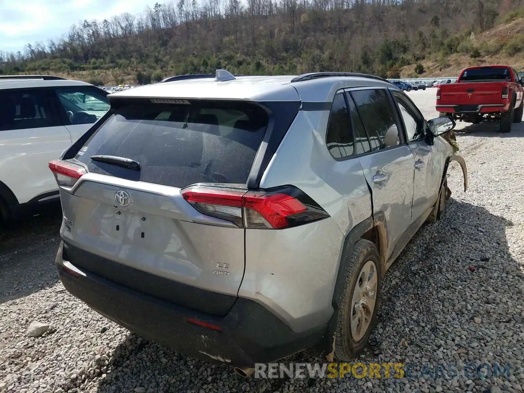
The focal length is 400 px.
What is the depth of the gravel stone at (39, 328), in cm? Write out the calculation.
Edge pixels: (27, 329), (48, 329)
True span ~ 16.6 cm
Apparent span = 48 - 27 = 21 px
Distance from the camera = focal length * true span / apparent span = 400 * 16.6 / 21 = 316.2 cm
